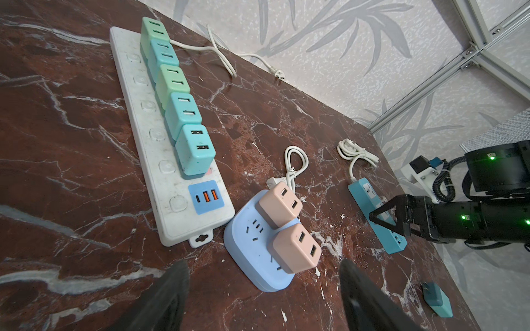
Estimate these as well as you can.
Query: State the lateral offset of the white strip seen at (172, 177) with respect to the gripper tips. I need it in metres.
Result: Best guess: 0.099 metres left.
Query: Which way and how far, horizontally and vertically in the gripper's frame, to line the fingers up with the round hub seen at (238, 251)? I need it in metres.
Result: It's 0.027 metres left and 0.088 metres down.
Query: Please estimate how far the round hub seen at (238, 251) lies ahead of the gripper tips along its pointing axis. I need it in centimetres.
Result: 8.5 centimetres.
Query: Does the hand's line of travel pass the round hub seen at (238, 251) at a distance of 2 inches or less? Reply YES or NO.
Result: NO.
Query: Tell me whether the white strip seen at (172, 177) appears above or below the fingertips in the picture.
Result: The white strip seen at (172, 177) appears above the fingertips in the picture.
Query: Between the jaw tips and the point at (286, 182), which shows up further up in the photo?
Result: The point at (286, 182) is further up in the photo.
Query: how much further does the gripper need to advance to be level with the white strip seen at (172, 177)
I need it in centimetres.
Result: That'd be 11.6 centimetres.
